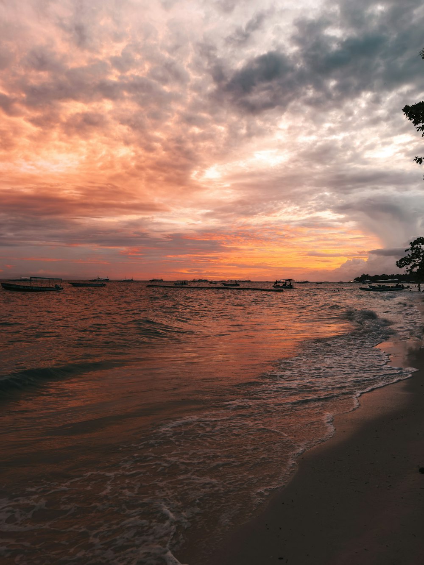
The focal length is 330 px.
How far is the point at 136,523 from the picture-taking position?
4082 millimetres

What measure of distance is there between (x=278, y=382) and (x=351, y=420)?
3402 mm

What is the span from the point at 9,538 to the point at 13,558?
0.39 m

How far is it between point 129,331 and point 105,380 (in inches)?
456

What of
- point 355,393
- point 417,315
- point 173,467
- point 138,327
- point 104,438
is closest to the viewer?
point 173,467

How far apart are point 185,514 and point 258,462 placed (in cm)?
168

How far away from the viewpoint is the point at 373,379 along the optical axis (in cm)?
1077

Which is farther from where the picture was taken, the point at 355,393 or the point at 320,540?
the point at 355,393

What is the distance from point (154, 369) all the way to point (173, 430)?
6.30m

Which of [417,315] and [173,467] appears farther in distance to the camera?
[417,315]

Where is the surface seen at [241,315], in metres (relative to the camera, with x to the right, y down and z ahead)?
(3.31, 3.62, 36.31)

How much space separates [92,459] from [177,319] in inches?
1020

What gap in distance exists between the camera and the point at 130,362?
14773 mm

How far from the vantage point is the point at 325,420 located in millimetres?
7270

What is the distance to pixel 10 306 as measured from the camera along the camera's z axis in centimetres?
4847

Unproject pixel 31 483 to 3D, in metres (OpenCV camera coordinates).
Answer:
(-2.81, 3.12, 5.09)

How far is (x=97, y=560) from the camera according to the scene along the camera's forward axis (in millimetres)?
3514

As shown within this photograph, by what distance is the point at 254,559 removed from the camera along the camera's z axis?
3428 millimetres

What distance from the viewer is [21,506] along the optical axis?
4.50 m

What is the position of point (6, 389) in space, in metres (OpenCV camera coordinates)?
(-6.58, 3.43, 10.52)

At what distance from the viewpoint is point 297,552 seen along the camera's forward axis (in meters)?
3.47

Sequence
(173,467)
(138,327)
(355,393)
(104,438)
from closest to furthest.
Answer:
(173,467) → (104,438) → (355,393) → (138,327)

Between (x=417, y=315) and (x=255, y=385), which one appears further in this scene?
(x=417, y=315)
